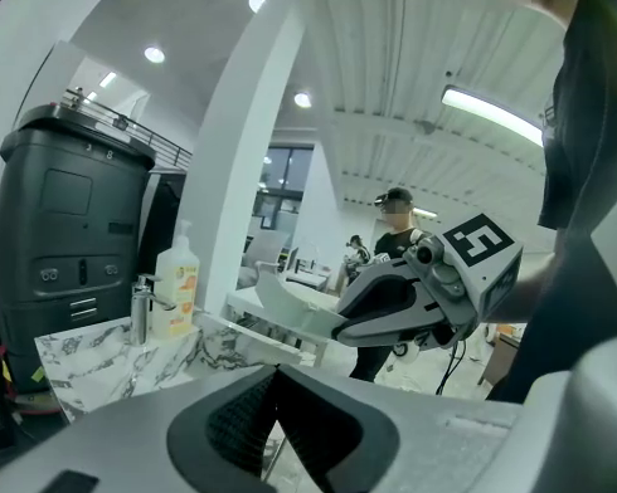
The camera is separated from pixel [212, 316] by 0.51 metres.
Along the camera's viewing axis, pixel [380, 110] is 2.02 metres out.
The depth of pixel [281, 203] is 5.97 metres.
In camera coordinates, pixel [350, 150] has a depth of 3.04 metres.
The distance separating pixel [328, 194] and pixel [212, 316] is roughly 5.48 metres.
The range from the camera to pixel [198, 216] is 0.66 metres.
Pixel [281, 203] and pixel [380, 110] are 4.32 metres apart.
